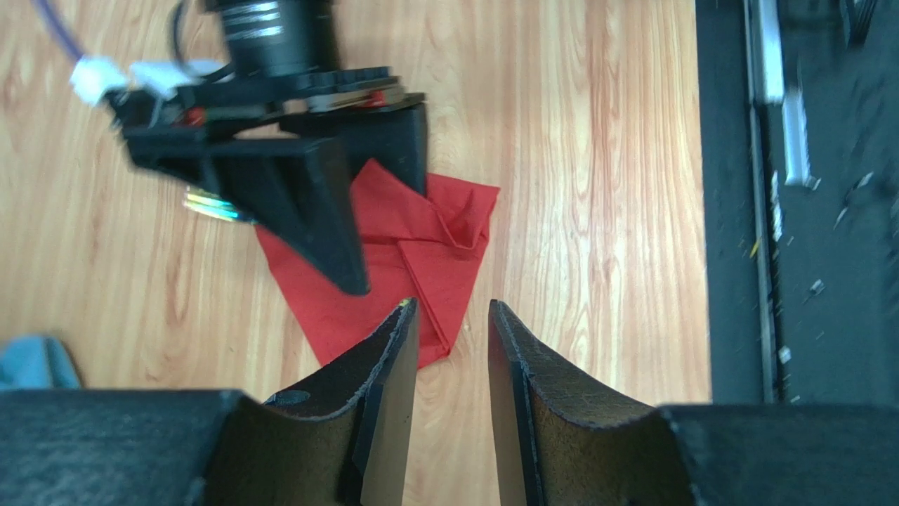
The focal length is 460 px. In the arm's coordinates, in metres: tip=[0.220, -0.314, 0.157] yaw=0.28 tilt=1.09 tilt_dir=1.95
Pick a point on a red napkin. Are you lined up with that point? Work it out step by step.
Red napkin: pixel (425, 234)
Spot straight below the gripper: (498, 334)
Offset right in the picture ≈ -0.047 m
Offset up in the picture ≈ 0.065 m
Picture right, in the arm's axes = (cos(yaw), sin(yaw)) = (cos(0.28), sin(0.28)) = (0.961, 0.276)
Picture up, in the arm's axes = (-sin(yaw), cos(yaw)) = (-0.276, 0.961)
Move = offset right × picture right + offset up × picture up = -0.047 × (0.961, 0.276) + 0.065 × (-0.276, 0.961) = (-0.063, 0.049) m
Goal = tip + move = (0.220, -0.314) + (-0.063, 0.049) = (0.157, -0.265) m
Distance to move = √((-0.063)² + 0.049²) = 0.080 m
Lined up (within 0.02 m)? 0.080 ≥ 0.02, so no
